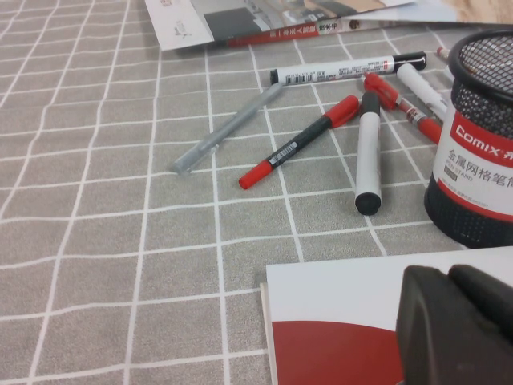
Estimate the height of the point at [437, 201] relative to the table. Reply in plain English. Relative to the table, the height of the point at [437, 201] is 0.7 in.
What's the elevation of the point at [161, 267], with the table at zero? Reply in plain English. The point at [161, 267] is 0.0 in above the table.
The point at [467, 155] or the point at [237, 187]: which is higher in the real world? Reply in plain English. The one that's higher is the point at [467, 155].
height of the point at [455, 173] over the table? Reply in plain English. Measured up from the table, the point at [455, 173] is at 1.7 in.
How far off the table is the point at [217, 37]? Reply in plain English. Relative to the table, the height of the point at [217, 37] is 0.8 in.
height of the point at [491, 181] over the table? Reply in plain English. Measured up from the table, the point at [491, 181] is at 2.0 in.
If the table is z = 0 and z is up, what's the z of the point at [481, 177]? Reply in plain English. The point at [481, 177] is 2.0 in above the table.
